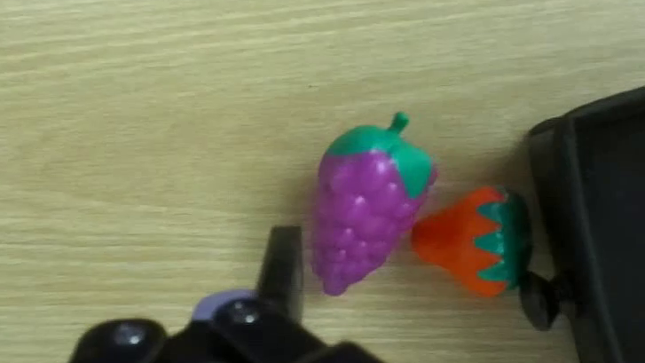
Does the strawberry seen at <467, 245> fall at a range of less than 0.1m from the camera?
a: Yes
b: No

b

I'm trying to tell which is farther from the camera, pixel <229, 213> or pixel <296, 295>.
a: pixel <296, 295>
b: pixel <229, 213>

b

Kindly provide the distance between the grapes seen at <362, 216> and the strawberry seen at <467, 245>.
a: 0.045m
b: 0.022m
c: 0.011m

a

